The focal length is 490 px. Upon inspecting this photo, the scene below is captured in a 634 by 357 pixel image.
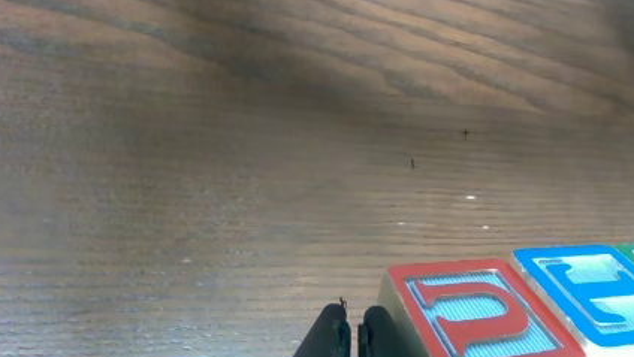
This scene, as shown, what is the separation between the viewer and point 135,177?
205 millimetres

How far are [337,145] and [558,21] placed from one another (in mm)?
176

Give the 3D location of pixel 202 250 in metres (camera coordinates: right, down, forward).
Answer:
(-0.047, 0.030, 0.209)

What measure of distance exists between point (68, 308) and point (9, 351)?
0.022m

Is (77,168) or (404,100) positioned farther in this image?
(404,100)

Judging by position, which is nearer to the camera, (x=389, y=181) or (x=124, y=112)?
(x=124, y=112)

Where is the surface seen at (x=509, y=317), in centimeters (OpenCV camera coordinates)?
(3.7, 2.7, 9.2)

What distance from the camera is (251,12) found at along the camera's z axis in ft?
0.752

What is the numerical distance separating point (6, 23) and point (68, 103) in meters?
0.039

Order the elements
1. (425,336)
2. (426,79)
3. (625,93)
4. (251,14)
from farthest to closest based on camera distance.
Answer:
(625,93), (426,79), (251,14), (425,336)

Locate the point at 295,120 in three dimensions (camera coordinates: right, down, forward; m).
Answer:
(-0.010, -0.027, 0.229)

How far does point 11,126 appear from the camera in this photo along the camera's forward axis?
0.194 metres

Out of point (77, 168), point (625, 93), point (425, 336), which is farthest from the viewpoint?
point (625, 93)

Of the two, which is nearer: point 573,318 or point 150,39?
point 573,318

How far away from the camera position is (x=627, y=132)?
0.299 metres

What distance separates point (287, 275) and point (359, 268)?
0.114 ft

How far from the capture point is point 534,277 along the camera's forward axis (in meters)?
0.102

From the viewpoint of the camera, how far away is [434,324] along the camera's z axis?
0.285 ft

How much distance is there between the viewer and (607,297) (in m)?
0.100

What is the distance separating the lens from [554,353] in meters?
0.087

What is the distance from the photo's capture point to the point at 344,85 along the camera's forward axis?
9.42 inches

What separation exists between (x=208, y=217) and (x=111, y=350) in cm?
6.1

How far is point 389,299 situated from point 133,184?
14.2 cm
